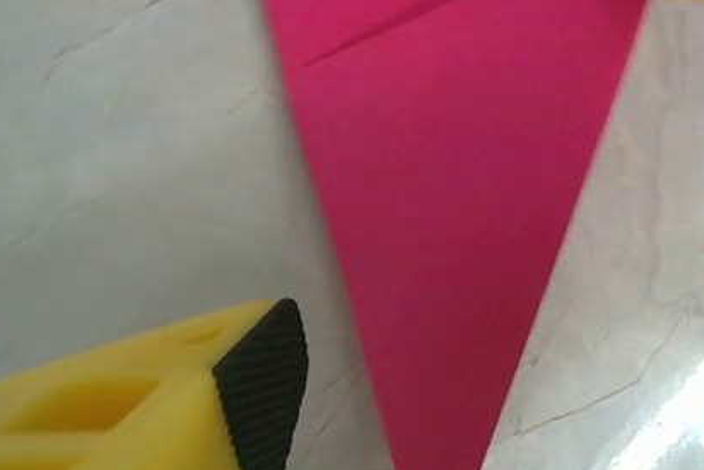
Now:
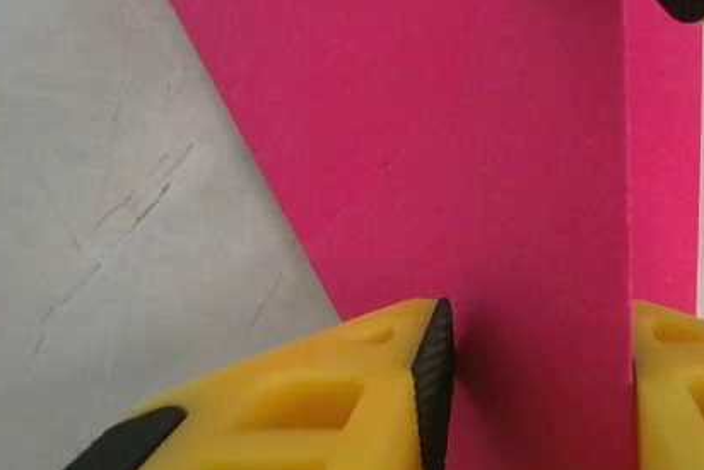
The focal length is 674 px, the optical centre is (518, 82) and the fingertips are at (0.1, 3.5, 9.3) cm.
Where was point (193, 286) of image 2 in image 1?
[189, 68]
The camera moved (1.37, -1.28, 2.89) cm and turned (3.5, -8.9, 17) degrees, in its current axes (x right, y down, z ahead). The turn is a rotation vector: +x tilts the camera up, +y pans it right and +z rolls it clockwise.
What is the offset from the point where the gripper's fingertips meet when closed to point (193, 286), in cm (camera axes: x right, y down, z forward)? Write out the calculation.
Match in image 1: (189, 68)
Lens distortion: small
Without the rotation = (189, 68) rotated by (-3.5, 8.9, -17) degrees = (323, 185)
Disparity in x = 323 - 193 = 130 px
Pixels from centre = 323 - 518 = -195 px
Depth = (focal length × move right - pixels from centre × move ahead) / disparity = (674 × 1.37 - (-195) × 2.89) / 130 = (923.38 - (-563.55)) / 130 = 1486.93 / 130 = 11.4 cm
Right of the camera = (x - centre x) × depth / focal length = (193 - 518) × 11.4 / 674 = -5.5 cm
Down from the camera = (y - centre y) × depth / focal length = (286 - 82) × 11.4 / 674 = 3.5 cm
From the fingertips = (right, down, depth) - fingertips = (-5.5, 3.5, 11.4) - (0.1, 3.5, 9.3) = (-5.6, 0.0, 2.1) cm
Would the fingertips close on that exact spot? no
